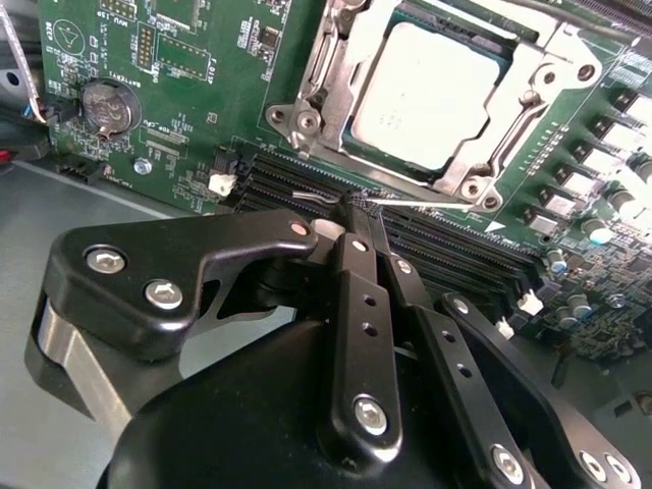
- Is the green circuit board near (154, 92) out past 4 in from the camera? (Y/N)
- Y
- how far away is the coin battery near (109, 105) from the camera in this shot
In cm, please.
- 16.2 cm
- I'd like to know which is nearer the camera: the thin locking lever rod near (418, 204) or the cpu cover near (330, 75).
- the cpu cover
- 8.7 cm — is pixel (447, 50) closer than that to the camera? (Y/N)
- N
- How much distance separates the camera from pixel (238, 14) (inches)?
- 5.5 in
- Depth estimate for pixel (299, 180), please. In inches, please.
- 6.8 in
